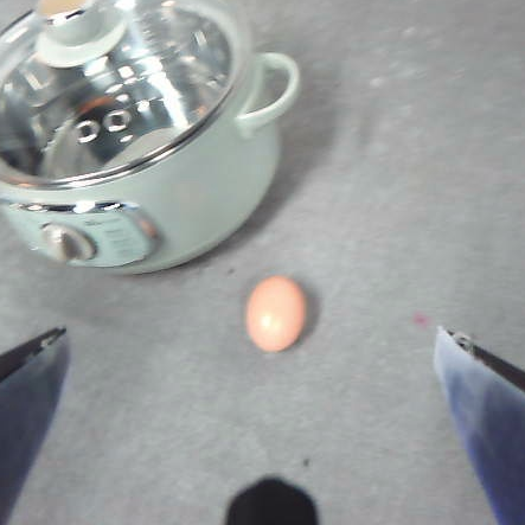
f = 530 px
Compare the pot at (117, 115) and the egg at (275, 311). Which is longer in real life? Format: JSON
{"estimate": "pot"}
State whether the lid at (96, 85) lies to the right or left of the egg at (275, 311) as seen in the image. Format: JSON
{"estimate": "left"}
Is the egg at (275, 311) sitting left or right of the pot at (117, 115) in the photo? Format: JSON
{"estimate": "right"}
